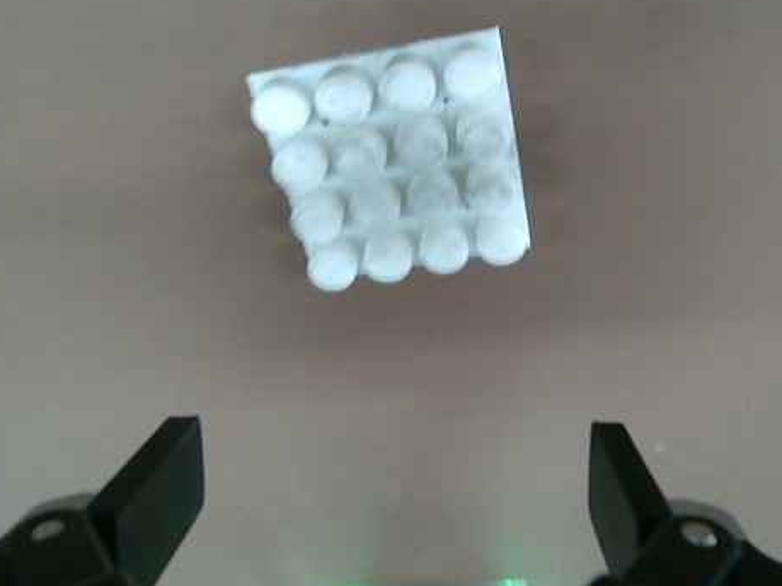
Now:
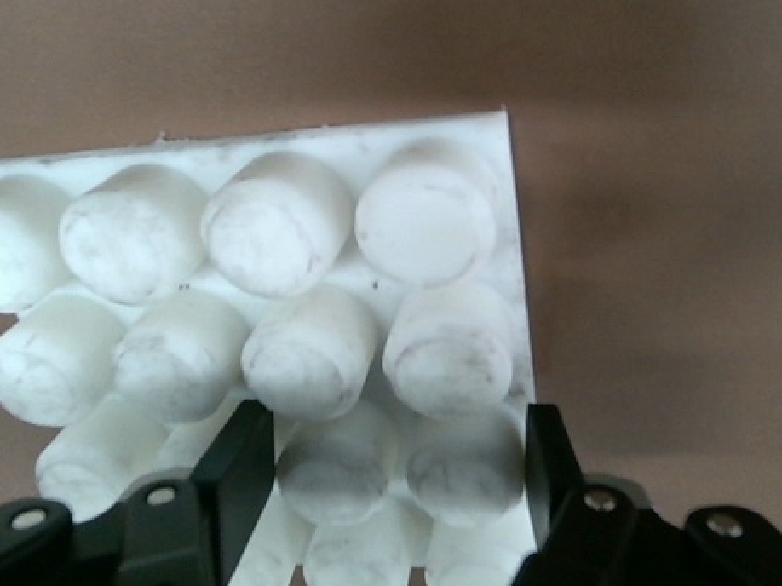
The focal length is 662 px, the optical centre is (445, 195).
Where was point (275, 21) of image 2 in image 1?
out of view
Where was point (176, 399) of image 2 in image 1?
[366, 167]
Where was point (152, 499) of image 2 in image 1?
on the gripper
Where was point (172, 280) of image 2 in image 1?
[366, 111]
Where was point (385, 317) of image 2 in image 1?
[451, 121]
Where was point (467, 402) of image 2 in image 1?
[491, 148]
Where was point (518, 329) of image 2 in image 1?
[508, 120]
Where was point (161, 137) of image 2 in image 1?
[345, 51]
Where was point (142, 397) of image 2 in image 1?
[350, 166]
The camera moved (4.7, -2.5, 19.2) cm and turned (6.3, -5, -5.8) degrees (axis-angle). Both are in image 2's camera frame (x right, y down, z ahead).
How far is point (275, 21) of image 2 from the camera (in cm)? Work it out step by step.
In image 1: out of view, so can't triangulate
Depth ~ 13.0 cm
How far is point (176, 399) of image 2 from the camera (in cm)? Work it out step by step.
In image 1: (366, 167)
Lens distortion: small
Without the rotation = (366, 167) rotated by (-6.3, 5, 5.8) degrees = (424, 235)
Disparity in x = 424 - 176 = 248 px
Pixels from centre = 424 - 445 = -21 px
Depth = (focal length * move right - pixels from centre * move ahead) / disparity = (662 * 4.7 - (-21) * 19.2) / 248 = (3111.4 - (-403.2)) / 248 = 3514.6 / 248 = 14.2 cm
